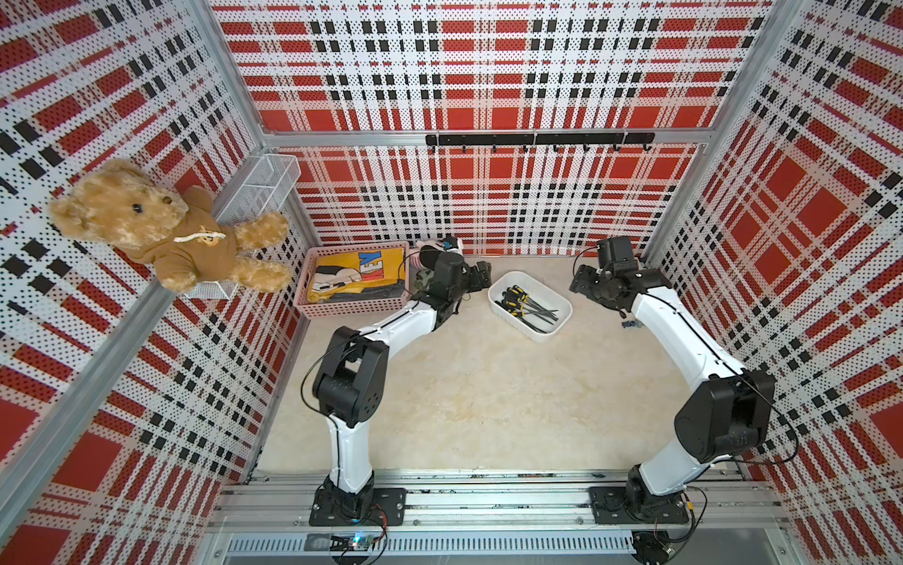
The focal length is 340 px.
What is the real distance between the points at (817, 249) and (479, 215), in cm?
83.3
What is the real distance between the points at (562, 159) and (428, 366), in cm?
71.0
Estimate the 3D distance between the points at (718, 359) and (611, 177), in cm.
72.1
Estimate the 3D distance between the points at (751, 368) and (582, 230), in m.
0.62
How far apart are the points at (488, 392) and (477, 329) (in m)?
0.21
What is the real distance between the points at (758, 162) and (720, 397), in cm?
67.3
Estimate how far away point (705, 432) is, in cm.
45.5
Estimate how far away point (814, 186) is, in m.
0.67
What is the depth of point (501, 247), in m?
1.28
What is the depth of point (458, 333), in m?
1.04
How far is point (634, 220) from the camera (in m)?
1.16
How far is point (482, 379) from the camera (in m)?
0.95
